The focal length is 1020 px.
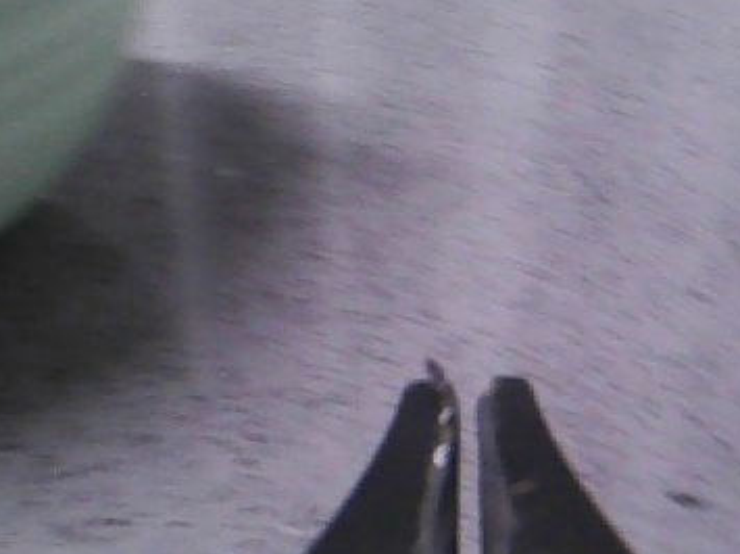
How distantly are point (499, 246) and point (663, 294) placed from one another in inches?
1.71

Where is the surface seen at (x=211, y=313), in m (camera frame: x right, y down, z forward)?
(-0.036, 0.008, 0.242)

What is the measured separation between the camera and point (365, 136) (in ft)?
1.018

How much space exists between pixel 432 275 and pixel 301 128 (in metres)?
0.087

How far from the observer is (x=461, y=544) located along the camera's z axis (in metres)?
0.094

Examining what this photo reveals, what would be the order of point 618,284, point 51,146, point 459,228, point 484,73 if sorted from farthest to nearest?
1. point 484,73
2. point 459,228
3. point 618,284
4. point 51,146

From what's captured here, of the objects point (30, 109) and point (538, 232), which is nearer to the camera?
point (30, 109)

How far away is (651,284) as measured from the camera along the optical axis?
247mm

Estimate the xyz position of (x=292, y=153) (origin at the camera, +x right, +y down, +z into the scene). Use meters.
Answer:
(-0.023, -0.037, 0.303)

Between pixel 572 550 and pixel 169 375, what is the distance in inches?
6.17

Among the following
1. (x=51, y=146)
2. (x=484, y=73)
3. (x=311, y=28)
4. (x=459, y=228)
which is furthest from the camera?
(x=311, y=28)

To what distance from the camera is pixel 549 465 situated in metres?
0.092

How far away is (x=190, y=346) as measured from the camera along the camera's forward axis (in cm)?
23.3

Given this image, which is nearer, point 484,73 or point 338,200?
point 338,200

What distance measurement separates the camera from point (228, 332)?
23.6 cm

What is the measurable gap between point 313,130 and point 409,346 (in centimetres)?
10.7

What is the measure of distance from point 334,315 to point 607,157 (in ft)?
0.353

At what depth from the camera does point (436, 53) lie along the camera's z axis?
1.181ft

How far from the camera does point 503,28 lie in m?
0.379

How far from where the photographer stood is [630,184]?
11.21 inches

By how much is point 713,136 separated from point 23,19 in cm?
20.6

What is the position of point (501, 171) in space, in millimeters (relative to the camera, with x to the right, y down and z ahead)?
(38, -30, 291)

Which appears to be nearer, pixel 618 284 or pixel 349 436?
pixel 349 436
